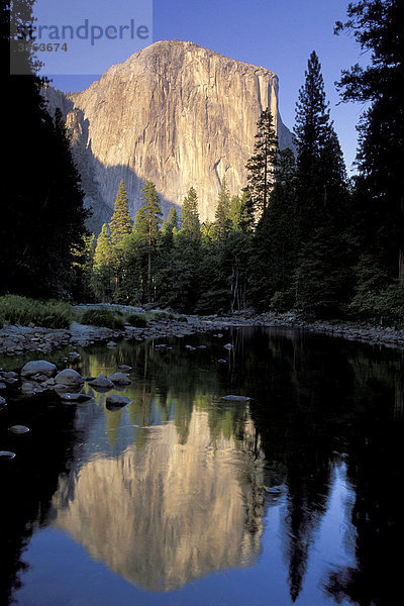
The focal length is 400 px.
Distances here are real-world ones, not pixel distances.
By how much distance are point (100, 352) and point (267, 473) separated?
7.60m

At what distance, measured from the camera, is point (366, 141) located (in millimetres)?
18766

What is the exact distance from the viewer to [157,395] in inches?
217

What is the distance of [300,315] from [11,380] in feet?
92.9

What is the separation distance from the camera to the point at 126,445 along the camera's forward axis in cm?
344

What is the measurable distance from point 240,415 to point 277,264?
3573cm

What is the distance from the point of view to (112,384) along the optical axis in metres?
5.98

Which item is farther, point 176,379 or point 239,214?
point 239,214

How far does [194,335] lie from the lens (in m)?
17.7

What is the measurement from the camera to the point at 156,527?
2129 millimetres

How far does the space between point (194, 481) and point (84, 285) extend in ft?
128

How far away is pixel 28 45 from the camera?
1772cm

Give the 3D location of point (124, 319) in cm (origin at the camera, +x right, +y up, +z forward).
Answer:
(-387, -84, 2020)

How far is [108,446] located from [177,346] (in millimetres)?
9097

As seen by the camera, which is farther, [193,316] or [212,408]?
[193,316]

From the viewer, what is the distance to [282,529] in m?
2.17

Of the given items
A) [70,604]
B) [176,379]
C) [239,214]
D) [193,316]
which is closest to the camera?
[70,604]

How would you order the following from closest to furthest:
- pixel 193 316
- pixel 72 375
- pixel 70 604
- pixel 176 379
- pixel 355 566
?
1. pixel 70 604
2. pixel 355 566
3. pixel 72 375
4. pixel 176 379
5. pixel 193 316

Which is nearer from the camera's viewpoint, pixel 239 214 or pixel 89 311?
pixel 89 311

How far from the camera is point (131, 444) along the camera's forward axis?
136 inches

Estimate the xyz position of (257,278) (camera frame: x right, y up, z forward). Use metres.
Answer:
(5.74, 2.58, 42.00)

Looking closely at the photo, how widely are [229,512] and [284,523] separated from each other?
0.32 m

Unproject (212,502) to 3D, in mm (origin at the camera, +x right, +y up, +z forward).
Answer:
(65, -1218, 2461)
